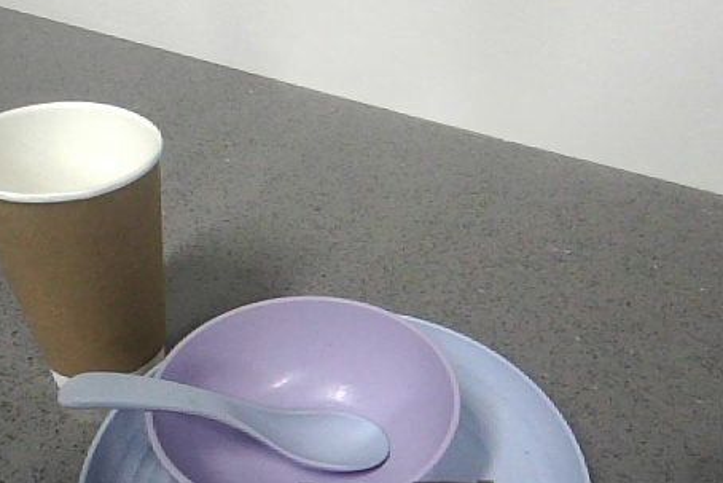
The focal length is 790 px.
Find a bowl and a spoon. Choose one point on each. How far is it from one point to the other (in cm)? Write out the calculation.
Bowl: pixel (325, 353), depth ≈ 40.6 cm
Spoon: pixel (333, 440), depth ≈ 39.3 cm
Offset in the image plane ≈ 4.4 cm
Depth offset = 40.6 - 39.3 = 1.3 cm
Total distance = √(offset in the image plane² + depth offset²) = √(4.4² + 1.3²) = 4.6 cm
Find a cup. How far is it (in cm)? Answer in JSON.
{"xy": [61, 177], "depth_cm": 40.1}
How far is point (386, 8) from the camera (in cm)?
66.6
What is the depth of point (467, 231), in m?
0.568
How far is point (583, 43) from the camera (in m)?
0.614
